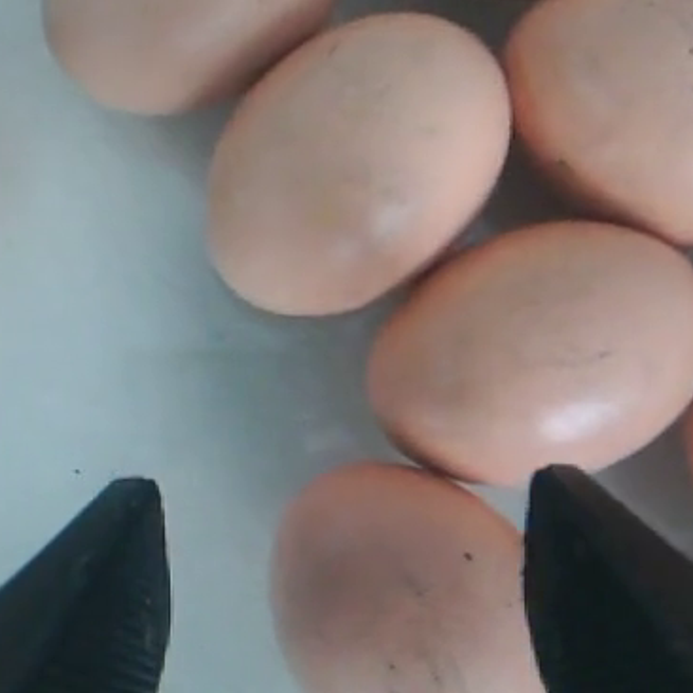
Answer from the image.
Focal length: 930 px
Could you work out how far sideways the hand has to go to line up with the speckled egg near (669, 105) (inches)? 2.0 inches to the right
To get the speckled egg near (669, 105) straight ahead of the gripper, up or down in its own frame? up
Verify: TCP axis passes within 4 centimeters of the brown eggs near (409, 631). yep
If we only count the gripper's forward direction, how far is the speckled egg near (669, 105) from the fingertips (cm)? 4.4 centimeters
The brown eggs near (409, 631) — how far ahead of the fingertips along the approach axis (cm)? 0.6 centimeters
